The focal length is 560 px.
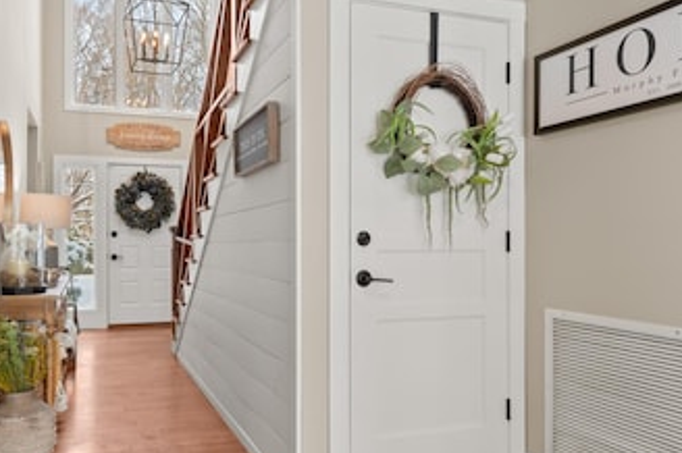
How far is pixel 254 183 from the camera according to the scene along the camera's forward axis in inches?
107

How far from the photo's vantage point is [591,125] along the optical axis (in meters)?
2.37

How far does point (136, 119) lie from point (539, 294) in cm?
545

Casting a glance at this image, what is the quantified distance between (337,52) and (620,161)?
1130mm

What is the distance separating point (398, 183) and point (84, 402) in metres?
2.51

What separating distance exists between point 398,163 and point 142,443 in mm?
1922

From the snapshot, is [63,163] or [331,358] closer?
[331,358]

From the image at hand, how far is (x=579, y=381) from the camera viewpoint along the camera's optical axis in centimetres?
238

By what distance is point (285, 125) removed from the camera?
90.8 inches

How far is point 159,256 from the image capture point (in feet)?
21.5

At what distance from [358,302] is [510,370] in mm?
813

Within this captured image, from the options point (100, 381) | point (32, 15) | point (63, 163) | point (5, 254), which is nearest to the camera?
point (5, 254)

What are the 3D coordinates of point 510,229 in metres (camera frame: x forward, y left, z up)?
(2.62, -0.72, -0.02)

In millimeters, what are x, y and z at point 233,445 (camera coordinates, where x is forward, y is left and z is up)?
(2802, 572, -1153)

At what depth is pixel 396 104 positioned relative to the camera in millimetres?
2380

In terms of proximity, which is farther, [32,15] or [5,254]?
[32,15]

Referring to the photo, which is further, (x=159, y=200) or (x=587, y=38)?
(x=159, y=200)

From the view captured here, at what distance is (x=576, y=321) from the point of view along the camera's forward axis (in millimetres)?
2396

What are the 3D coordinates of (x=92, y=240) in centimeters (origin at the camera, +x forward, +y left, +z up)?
(624, 298, -17)

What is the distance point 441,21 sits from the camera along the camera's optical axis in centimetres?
252

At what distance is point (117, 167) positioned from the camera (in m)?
6.38

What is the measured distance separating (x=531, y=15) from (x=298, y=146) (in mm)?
1260

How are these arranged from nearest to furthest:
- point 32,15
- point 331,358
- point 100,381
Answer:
point 331,358, point 100,381, point 32,15
